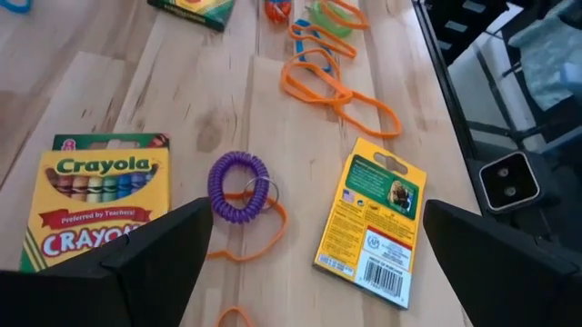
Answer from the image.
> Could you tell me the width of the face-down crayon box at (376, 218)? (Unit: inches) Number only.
2.8
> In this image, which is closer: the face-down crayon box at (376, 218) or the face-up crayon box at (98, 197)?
face-up crayon box
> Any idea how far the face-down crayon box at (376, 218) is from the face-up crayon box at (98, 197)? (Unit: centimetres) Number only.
19.0
